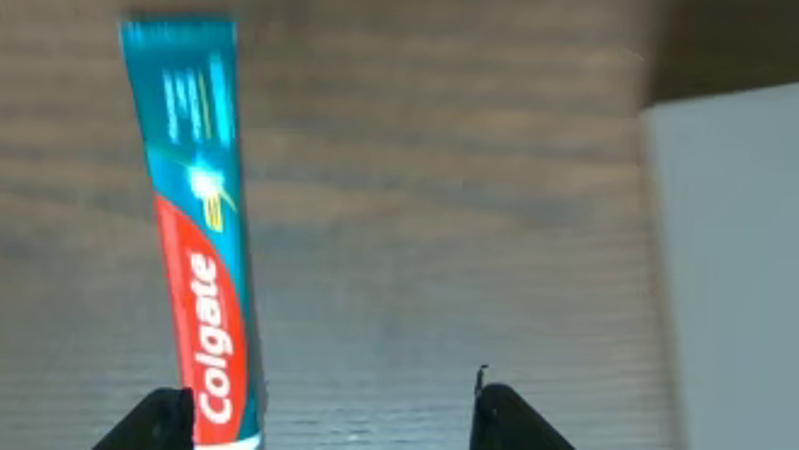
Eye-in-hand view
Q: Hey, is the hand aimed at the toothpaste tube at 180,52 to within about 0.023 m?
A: No.
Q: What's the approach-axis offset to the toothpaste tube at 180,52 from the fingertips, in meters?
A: Around 0.154 m forward.
